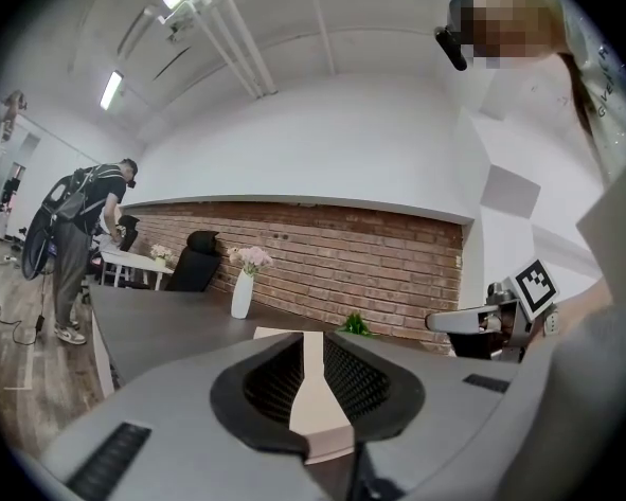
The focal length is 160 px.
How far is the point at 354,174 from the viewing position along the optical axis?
2.858ft

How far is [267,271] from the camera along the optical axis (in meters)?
1.026

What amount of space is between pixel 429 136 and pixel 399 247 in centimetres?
82.0

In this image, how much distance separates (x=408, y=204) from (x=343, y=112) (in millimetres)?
927

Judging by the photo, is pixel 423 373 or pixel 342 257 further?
pixel 342 257

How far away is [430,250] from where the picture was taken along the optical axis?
0.799 m

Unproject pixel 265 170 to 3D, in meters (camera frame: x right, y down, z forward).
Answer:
(-0.345, -0.583, 1.060)

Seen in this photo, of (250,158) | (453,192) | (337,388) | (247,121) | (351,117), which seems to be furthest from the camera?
(247,121)

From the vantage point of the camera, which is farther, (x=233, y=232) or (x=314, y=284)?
(x=233, y=232)

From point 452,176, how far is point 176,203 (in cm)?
263.1

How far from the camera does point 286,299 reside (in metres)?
0.950

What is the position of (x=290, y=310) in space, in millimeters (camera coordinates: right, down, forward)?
(-134, 365, 926)

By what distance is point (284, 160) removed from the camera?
1.033 meters

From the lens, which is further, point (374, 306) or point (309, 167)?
point (309, 167)

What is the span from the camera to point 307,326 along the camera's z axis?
72.8 centimetres

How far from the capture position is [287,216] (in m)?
1.085

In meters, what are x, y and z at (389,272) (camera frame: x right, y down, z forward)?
(0.425, 0.125, 0.836)

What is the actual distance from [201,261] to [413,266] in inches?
55.45

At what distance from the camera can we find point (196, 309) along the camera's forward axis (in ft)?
1.818

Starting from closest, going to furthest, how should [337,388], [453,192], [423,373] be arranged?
[423,373] → [337,388] → [453,192]

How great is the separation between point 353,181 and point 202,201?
4.503 ft

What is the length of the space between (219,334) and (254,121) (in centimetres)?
179.8

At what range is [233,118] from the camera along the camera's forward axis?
1.434 meters
